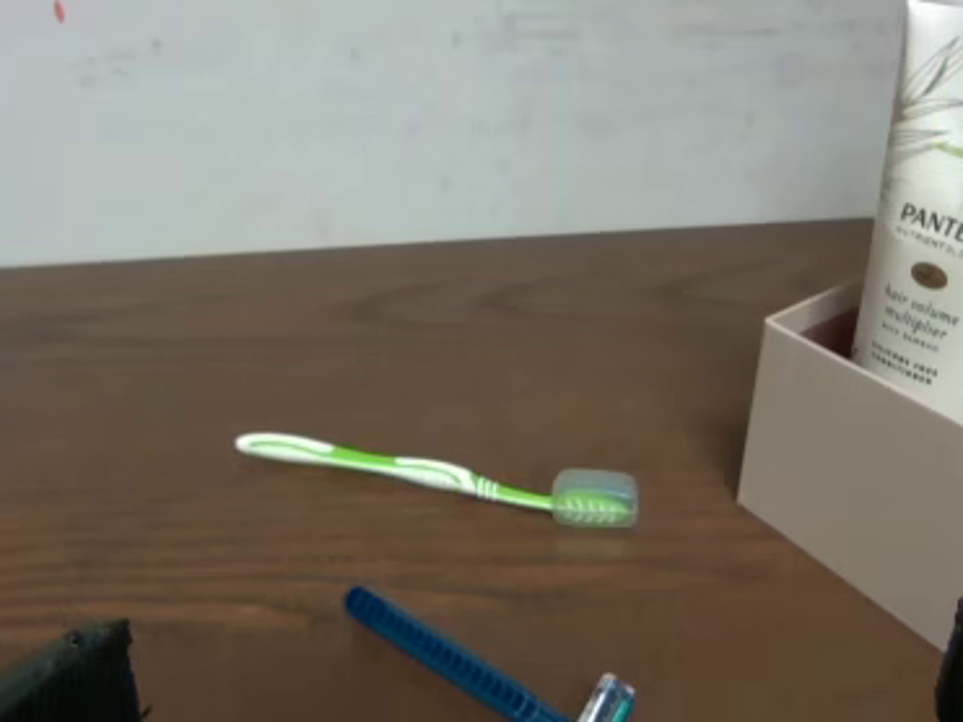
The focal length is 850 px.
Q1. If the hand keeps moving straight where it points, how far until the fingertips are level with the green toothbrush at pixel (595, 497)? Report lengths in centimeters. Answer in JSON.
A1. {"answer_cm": 22.3}

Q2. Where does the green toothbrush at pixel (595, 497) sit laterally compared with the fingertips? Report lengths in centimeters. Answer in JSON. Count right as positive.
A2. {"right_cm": 3.1}

